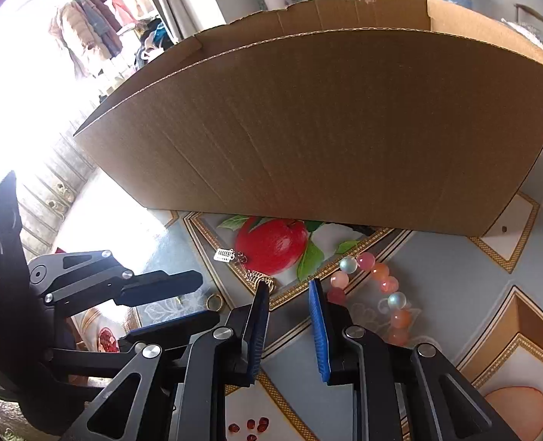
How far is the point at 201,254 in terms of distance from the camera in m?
0.167

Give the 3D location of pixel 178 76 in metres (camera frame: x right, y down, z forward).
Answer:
(-0.036, -0.054, 0.072)

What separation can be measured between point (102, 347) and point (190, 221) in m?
0.150

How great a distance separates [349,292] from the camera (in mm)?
115

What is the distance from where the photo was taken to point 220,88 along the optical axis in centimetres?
7.5

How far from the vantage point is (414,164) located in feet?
0.260

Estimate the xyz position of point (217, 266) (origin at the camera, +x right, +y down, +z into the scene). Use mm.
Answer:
(-37, 31, 156)

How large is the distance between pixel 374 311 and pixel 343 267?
0.029m

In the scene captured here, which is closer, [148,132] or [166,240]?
[148,132]

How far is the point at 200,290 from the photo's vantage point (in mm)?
150

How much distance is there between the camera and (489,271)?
0.290ft

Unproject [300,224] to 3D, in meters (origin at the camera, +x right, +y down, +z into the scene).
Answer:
(0.019, 0.002, 0.150)

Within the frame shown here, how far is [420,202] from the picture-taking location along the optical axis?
0.320ft

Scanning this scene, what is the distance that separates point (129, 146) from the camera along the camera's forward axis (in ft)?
0.408

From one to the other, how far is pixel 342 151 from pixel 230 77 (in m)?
0.051

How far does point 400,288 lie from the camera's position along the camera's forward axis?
4.22 inches

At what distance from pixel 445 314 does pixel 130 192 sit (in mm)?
259

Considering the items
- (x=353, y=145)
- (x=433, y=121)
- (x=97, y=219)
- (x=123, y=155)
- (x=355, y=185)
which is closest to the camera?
(x=433, y=121)

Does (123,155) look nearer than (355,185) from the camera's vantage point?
No

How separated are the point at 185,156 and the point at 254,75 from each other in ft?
0.226

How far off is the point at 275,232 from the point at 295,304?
0.050m

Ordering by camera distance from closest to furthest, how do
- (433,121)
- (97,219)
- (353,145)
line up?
(433,121), (353,145), (97,219)

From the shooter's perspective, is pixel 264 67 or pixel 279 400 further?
pixel 279 400
